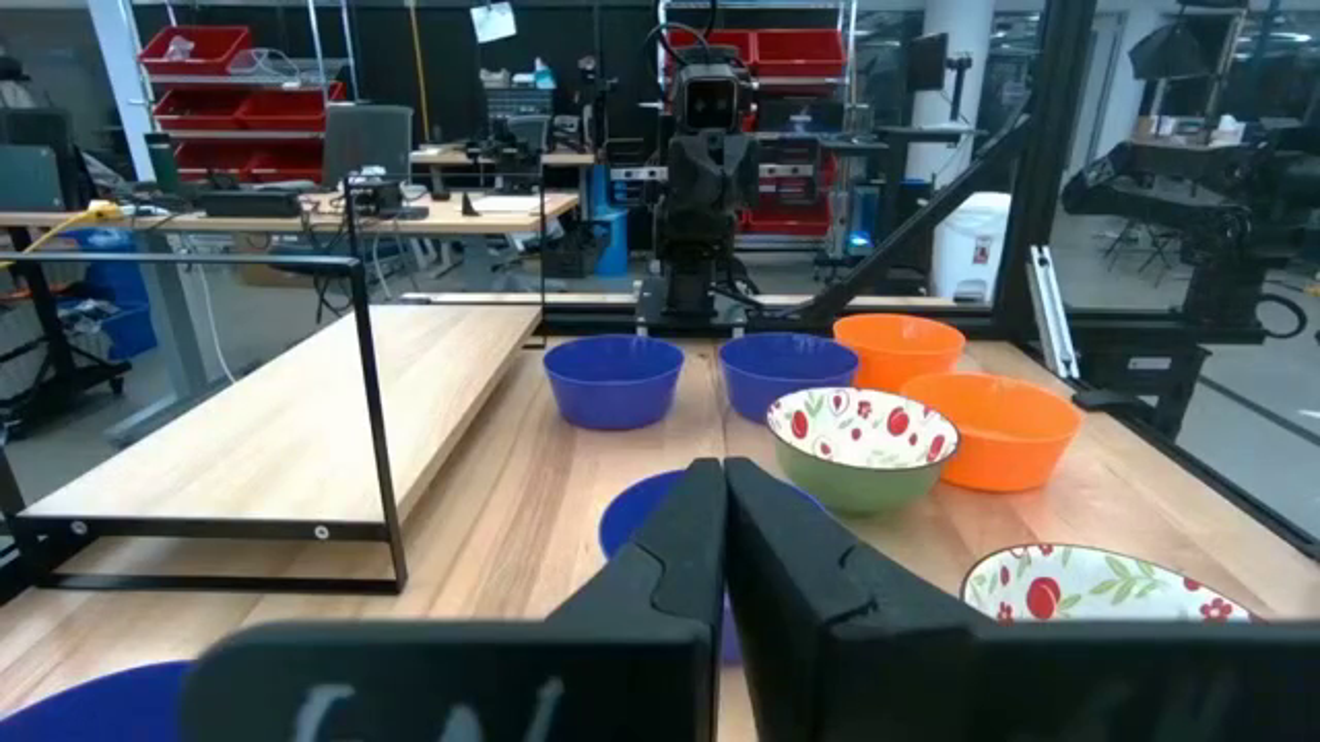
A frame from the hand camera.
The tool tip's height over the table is 18.1 cm.
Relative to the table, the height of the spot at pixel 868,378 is 1.7 cm.
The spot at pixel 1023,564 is 4.8 cm above the table.
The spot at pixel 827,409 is 4.3 cm above the table.
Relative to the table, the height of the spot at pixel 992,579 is 4.5 cm.
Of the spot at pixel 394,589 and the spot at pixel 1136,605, the spot at pixel 1136,605 is higher.
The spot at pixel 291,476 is 4.5 cm above the table.
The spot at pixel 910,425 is 4.3 cm above the table.
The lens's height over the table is 23.8 cm.
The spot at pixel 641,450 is 0.0 cm above the table.
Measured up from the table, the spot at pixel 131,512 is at 4.5 cm.
